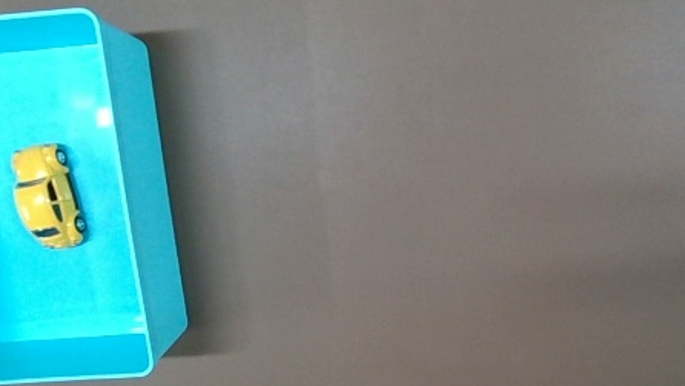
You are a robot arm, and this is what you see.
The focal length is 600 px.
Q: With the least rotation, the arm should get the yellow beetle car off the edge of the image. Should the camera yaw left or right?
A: right
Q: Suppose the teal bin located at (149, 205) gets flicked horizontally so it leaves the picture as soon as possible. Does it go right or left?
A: left
